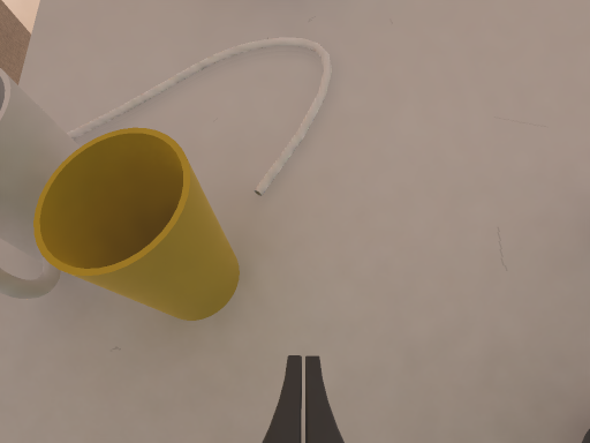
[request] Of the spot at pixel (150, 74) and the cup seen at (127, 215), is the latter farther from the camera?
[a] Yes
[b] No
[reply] b
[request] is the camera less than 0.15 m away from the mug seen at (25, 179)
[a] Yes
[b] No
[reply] b
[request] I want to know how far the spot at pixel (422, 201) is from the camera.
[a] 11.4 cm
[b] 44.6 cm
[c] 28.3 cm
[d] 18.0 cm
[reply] c
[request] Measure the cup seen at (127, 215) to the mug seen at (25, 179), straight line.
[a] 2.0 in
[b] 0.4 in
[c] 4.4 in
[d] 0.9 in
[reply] a
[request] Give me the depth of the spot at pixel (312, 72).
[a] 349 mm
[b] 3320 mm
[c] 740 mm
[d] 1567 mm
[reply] a
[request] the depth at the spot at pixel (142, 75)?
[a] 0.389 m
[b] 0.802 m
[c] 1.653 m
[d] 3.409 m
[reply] a
